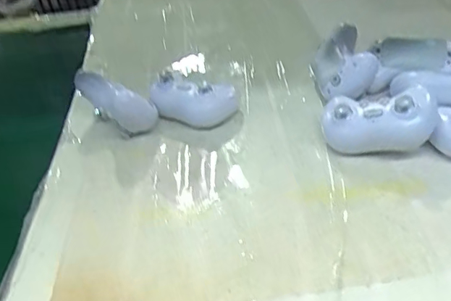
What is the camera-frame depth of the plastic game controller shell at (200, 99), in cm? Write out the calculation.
Opposite edges: (149, 96), (238, 109)
Real size across the view ~ 11.0 cm
Size in the image = sqrt((238 - 149)**2 + (109 - 96)**2) = 90 px
Focal length ~ 480 px
Distance = focal length * real size / size in the image = 480 * 11.0 / 90 = 58.7 cm
